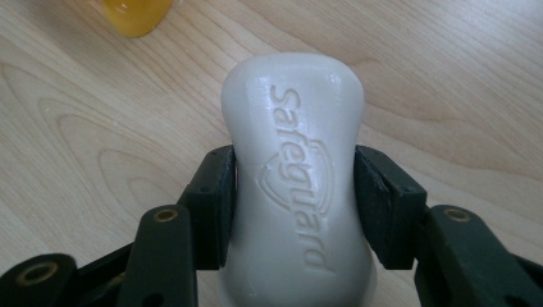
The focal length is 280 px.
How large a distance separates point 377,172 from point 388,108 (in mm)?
79

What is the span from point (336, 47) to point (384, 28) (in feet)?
0.099

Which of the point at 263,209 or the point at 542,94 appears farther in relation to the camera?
the point at 542,94

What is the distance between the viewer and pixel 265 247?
0.221ft

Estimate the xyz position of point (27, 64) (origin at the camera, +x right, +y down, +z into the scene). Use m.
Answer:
(-0.131, -0.048, 0.149)

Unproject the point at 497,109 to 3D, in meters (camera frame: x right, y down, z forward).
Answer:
(0.117, -0.023, 0.143)

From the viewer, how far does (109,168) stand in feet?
0.445

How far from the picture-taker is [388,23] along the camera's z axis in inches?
6.06

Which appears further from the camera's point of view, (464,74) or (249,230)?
(464,74)

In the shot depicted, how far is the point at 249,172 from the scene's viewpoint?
0.074m

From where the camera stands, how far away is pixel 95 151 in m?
0.138

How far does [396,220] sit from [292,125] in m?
0.034

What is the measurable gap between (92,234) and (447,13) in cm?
21.8

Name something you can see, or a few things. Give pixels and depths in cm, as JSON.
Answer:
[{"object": "bowl", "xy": [136, 14], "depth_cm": 14.0}]

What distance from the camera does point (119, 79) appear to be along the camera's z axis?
0.480 ft

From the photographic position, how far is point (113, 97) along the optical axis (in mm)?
144

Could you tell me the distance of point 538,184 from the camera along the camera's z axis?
134mm
